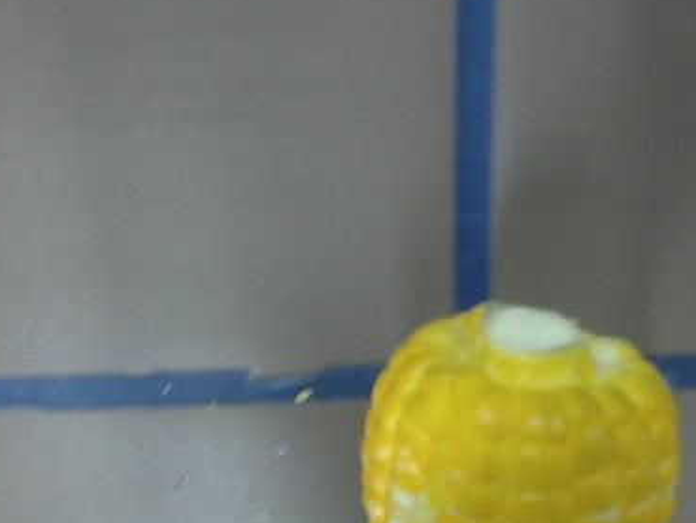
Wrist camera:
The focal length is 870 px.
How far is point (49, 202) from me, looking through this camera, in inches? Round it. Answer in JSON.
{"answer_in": 9}
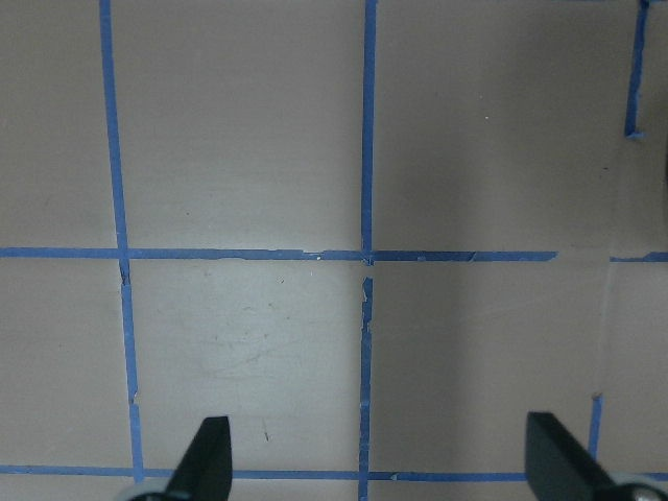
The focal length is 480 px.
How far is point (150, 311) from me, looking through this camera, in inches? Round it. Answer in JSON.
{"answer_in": 19}
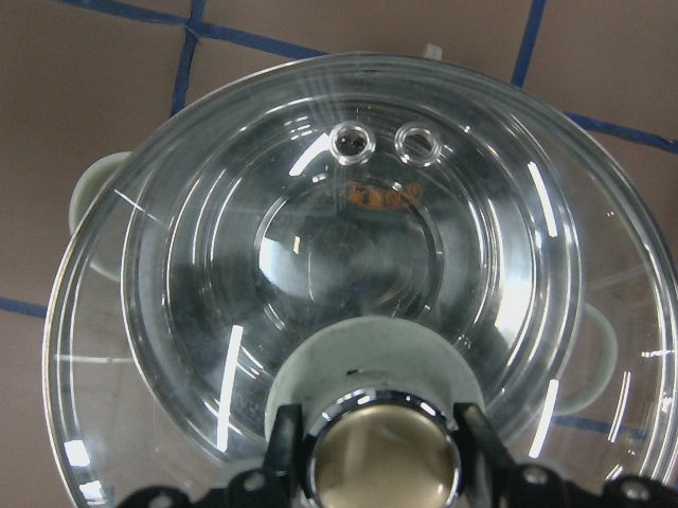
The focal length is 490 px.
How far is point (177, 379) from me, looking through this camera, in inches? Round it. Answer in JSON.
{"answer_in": 9}
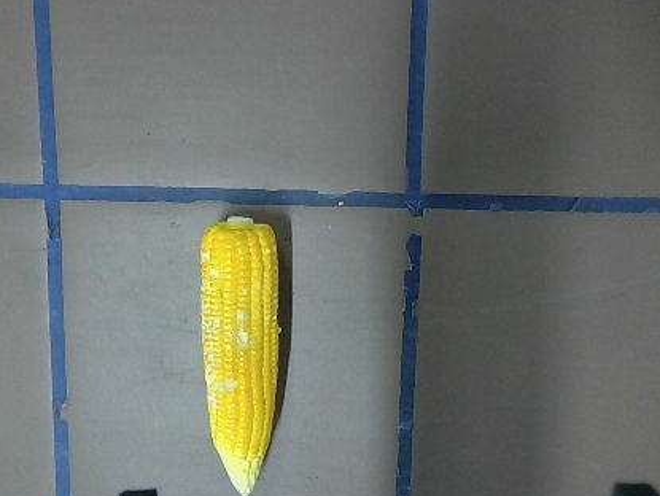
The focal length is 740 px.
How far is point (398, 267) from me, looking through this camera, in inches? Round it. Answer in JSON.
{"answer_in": 19}
